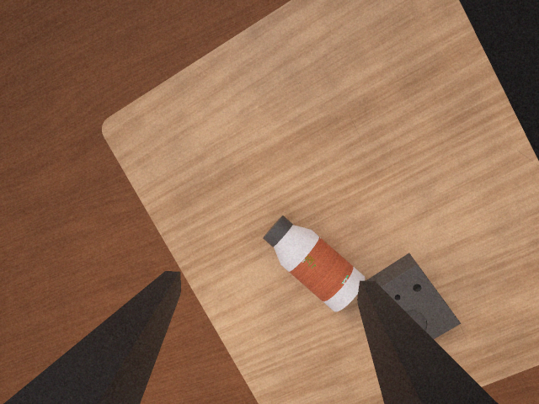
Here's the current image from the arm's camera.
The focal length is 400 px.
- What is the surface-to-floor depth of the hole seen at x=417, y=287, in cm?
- 0.7 centimetres
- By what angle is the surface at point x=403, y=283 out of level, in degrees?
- 0°
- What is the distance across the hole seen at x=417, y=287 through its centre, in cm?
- 0.7 centimetres
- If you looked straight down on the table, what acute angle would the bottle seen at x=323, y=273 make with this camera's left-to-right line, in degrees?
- 41°
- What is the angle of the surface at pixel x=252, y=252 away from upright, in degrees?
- 90°
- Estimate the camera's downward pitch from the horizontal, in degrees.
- 78°
